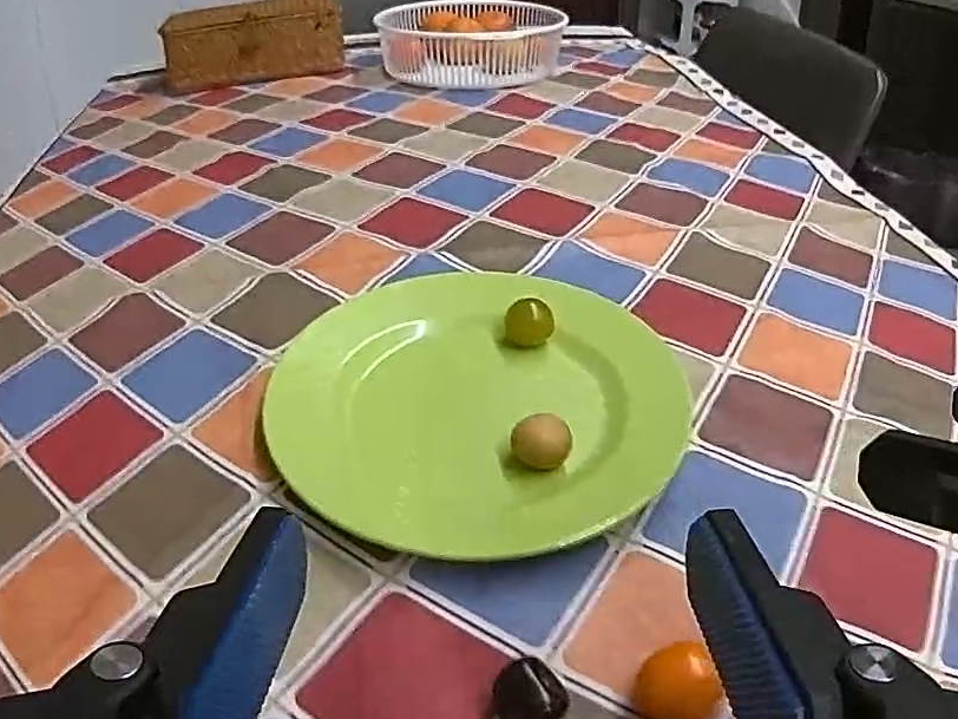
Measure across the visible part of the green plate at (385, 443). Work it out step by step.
Actual span ≈ 21.9 cm
Edge pixels: (258, 417), (693, 417)
Apparent span = 693 - 258 = 435 px
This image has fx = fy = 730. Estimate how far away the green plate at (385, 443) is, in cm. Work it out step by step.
Distance from the camera = focal length * actual span / apparent span = 730 * 21.9 / 435 = 36.8 cm
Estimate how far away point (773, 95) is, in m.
0.818
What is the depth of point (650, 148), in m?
0.715
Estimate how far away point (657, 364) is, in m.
0.393
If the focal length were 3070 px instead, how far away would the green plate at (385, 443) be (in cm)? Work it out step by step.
Distance from the camera = focal length * actual span / apparent span = 3070 * 21.9 / 435 = 154.6 cm
